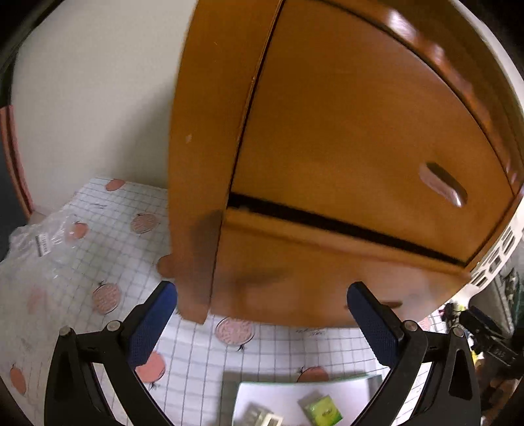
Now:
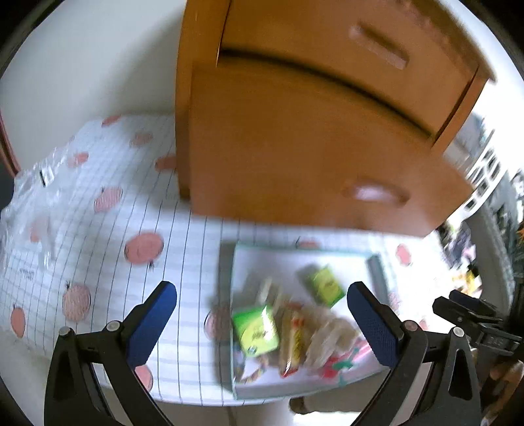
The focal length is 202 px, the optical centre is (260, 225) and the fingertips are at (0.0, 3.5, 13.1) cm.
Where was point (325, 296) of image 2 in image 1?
[321, 423]
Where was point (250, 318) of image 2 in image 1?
out of view
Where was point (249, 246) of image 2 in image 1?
[254, 382]
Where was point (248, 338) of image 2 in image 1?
out of view
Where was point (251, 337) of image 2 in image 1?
out of view
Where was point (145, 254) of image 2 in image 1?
[146, 375]
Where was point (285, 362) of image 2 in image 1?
out of view
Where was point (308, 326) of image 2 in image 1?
out of view
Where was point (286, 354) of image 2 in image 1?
out of view
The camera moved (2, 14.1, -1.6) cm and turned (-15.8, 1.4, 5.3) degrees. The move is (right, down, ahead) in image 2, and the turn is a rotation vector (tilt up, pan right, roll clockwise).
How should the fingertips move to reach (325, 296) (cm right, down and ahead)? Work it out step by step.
In image 1: (321, 423)
Lens distortion: too large to triangulate
Estimated depth ≈ 30.7 cm
Right of the camera ≈ 10.7 cm
Down from the camera ≈ 11.6 cm
Offset = (right, down, depth) - fingertips = (10.7, 11.6, 30.7) - (0.0, 3.5, 13.1) = (10.7, 8.1, 17.6) cm
Would closing now pinch that exact spot? no
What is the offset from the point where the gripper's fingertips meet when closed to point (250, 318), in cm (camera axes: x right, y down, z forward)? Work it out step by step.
In image 1: out of view, so can't triangulate
Estimated depth ≈ 24.5 cm
Right of the camera ≈ -1.3 cm
Down from the camera ≈ 12.1 cm
Offset = (right, down, depth) - fingertips = (-1.3, 12.1, 24.5) - (0.0, 3.5, 13.1) = (-1.3, 8.6, 11.4) cm
Would closing now pinch that exact spot? no
